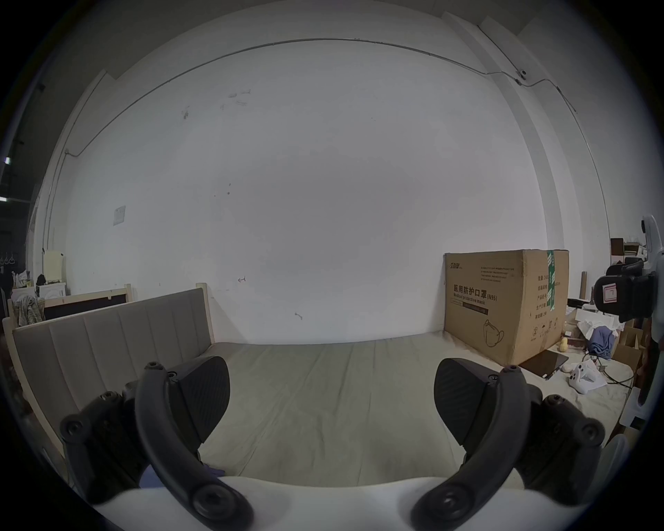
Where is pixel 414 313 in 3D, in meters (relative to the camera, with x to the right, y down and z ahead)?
(0.504, 0.291, 1.120)

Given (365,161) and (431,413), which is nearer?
(431,413)

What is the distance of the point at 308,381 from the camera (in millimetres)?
685

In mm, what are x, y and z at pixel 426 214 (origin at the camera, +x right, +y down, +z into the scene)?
(586, -324, 1102)

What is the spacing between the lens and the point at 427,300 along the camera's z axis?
1121 millimetres

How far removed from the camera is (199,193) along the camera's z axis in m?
1.062

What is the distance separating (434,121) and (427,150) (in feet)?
1.042

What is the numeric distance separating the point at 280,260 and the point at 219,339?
0.673 m

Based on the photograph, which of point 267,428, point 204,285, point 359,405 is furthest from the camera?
point 204,285

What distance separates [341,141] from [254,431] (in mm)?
1452

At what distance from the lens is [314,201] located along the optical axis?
1.086 meters

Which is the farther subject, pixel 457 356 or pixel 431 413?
pixel 457 356

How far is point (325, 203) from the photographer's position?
1.088 metres

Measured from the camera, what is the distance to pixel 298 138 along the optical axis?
1.070 meters

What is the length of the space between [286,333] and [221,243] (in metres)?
0.680

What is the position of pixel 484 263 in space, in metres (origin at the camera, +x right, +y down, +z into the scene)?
(0.720, -0.014, 0.753)

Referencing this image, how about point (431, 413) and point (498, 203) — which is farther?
point (498, 203)

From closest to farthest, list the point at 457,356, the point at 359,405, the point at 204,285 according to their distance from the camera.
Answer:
the point at 359,405
the point at 457,356
the point at 204,285

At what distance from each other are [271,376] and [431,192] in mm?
1342

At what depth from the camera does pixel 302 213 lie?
1.087m

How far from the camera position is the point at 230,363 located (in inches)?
31.62

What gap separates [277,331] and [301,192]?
826 millimetres

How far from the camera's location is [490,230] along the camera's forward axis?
1112mm
